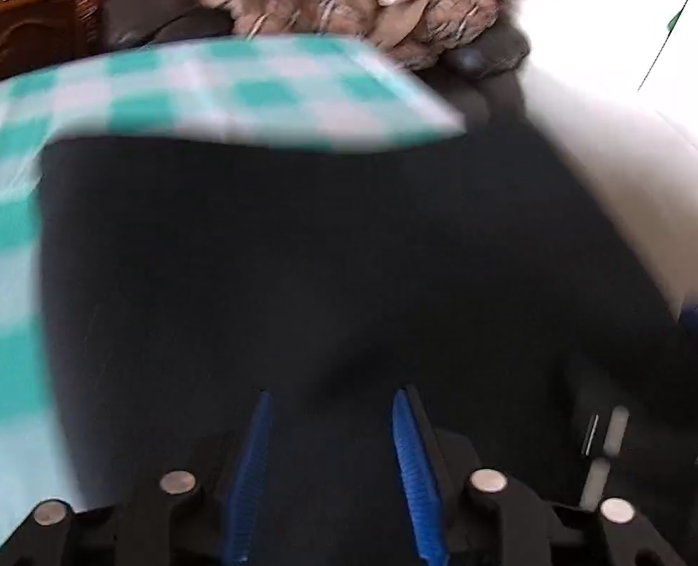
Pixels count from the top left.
1. Nearer to camera: pixel (21,472), or pixel (440,512)? Reply in plain English.
Looks like pixel (440,512).
2. Nearer to camera: pixel (220,483), or pixel (203,103)? Reply in plain English.
Looks like pixel (220,483).
3. Nearer to camera: pixel (575,464), or pixel (125,48)? Reply in plain English.
Looks like pixel (575,464).
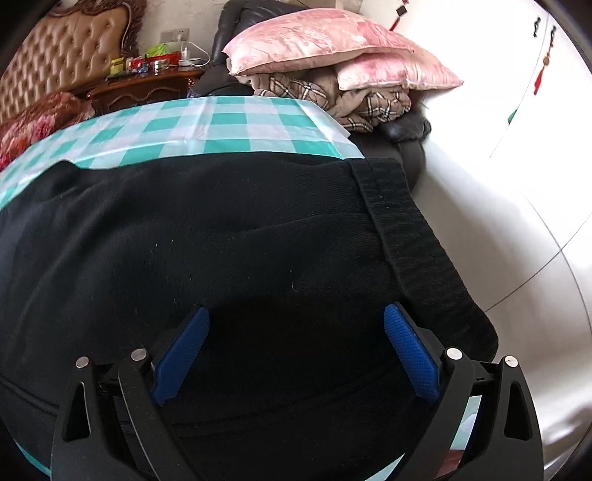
4. Nearer to camera: pixel (407,160), or pixel (121,326)? Reply in plain English.
Looks like pixel (121,326).
5. Nearer to camera: pixel (322,172), or pixel (469,334)? Reply in plain English.
Looks like pixel (469,334).
6. Nearer to camera: pixel (330,213), or pixel (131,284)? Reply in plain English.
Looks like pixel (131,284).
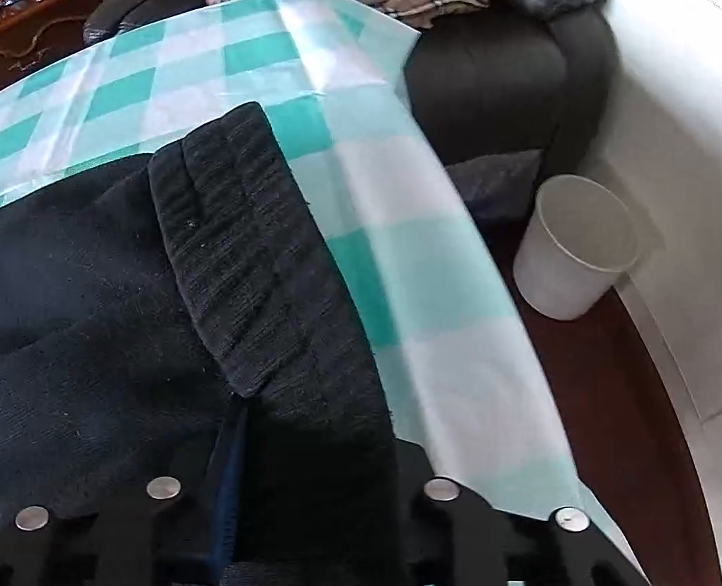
7. Nearer to camera: pixel (298,487), or pixel (672,262)? Reply in plain English.
Looks like pixel (298,487).
8. Nearer to camera: pixel (489,291), or pixel (601,85)? Reply in plain English.
Looks like pixel (489,291).
9. Nearer to camera: pixel (521,390), or pixel (601,223)? Reply in plain English.
Looks like pixel (521,390).
